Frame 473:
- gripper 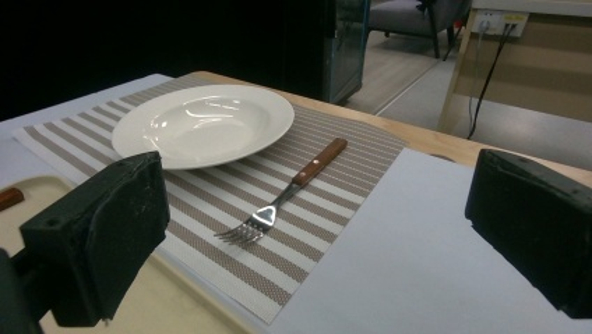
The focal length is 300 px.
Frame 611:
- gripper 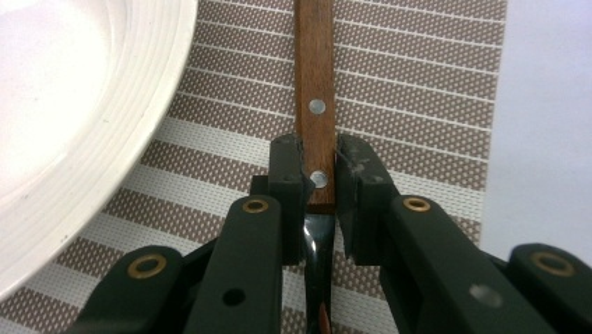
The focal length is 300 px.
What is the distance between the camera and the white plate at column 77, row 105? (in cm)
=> about 13cm
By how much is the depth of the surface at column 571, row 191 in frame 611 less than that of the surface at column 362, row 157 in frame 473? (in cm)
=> 25cm
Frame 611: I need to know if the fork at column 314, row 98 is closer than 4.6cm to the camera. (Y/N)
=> N
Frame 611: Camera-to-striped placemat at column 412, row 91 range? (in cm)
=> about 12cm
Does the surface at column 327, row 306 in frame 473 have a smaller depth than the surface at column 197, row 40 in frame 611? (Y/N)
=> N
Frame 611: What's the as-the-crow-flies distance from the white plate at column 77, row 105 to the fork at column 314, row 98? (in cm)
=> about 10cm
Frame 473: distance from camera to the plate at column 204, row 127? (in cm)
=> about 41cm
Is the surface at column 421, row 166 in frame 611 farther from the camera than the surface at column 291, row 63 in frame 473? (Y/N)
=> N
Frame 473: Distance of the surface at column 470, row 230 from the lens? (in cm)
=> about 26cm
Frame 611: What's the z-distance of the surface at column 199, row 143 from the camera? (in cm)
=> about 12cm
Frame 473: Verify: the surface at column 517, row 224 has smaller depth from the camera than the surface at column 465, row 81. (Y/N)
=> Y
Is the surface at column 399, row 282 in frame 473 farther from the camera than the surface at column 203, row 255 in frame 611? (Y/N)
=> Y
